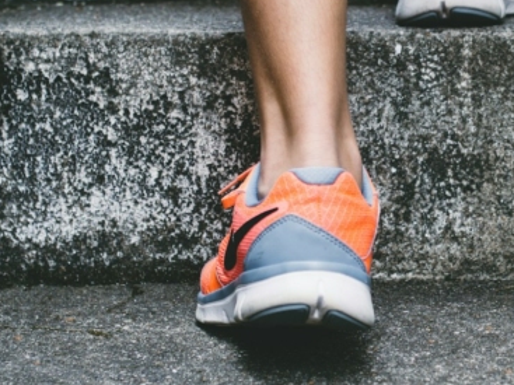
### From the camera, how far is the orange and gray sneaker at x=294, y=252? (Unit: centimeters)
In this image, the depth of the orange and gray sneaker at x=294, y=252 is roughly 64.8 centimeters.

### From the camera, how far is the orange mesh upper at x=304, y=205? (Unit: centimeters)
In this image, the depth of the orange mesh upper at x=304, y=205 is roughly 66.3 centimeters.

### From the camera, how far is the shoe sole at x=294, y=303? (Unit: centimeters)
In this image, the depth of the shoe sole at x=294, y=303 is roughly 63.8 centimeters.

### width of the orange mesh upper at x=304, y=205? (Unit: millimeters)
The orange mesh upper at x=304, y=205 measures 80 millimeters across.

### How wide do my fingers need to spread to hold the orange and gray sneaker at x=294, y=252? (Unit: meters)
The real-world width of the orange and gray sneaker at x=294, y=252 is close to 0.115 meters.

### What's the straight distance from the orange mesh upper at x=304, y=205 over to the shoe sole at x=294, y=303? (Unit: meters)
Between the orange mesh upper at x=304, y=205 and the shoe sole at x=294, y=303, the distance is 0.062 meters.

